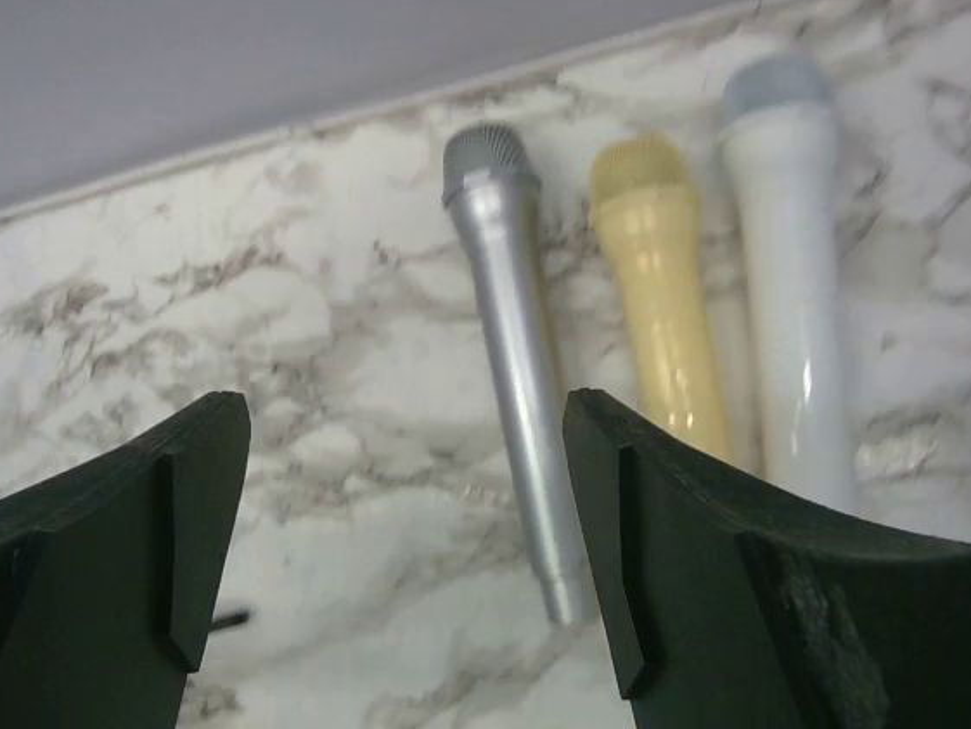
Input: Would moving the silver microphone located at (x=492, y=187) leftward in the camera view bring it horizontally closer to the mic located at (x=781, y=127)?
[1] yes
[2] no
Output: [2] no
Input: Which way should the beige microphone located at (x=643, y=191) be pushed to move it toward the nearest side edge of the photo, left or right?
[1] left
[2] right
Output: [2] right
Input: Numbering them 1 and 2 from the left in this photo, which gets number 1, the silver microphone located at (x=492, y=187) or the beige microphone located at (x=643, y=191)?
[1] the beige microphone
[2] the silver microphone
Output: [2] the silver microphone
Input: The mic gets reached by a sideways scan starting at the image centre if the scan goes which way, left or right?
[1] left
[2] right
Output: [2] right
